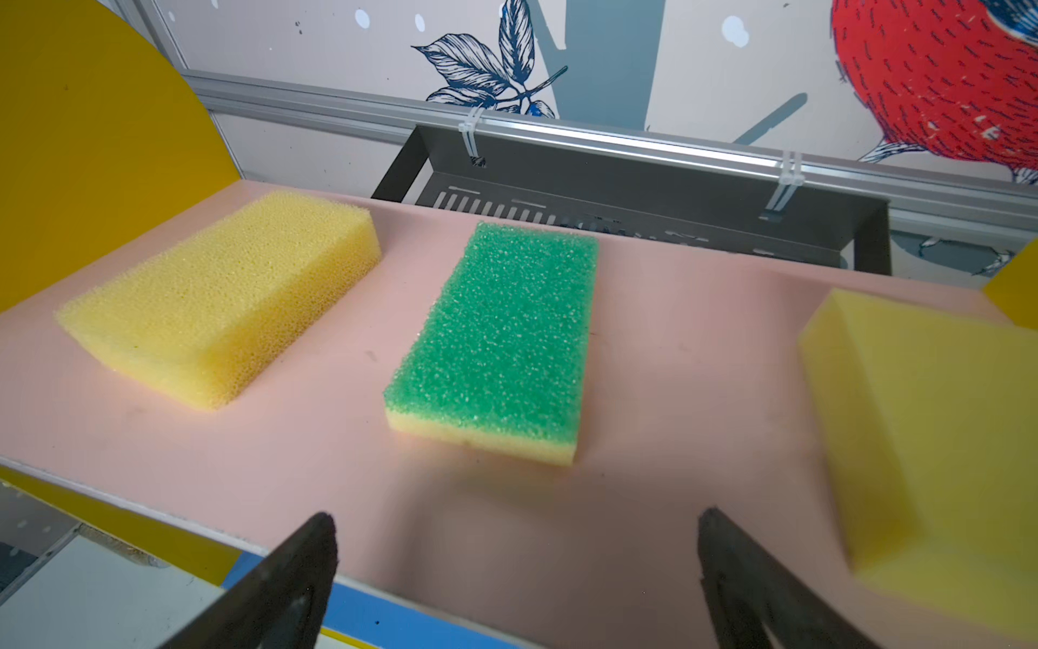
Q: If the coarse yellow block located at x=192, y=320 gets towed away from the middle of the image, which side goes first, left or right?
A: left
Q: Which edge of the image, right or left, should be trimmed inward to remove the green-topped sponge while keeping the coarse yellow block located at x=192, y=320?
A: right
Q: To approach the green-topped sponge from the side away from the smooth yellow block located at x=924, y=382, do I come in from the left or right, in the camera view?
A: left
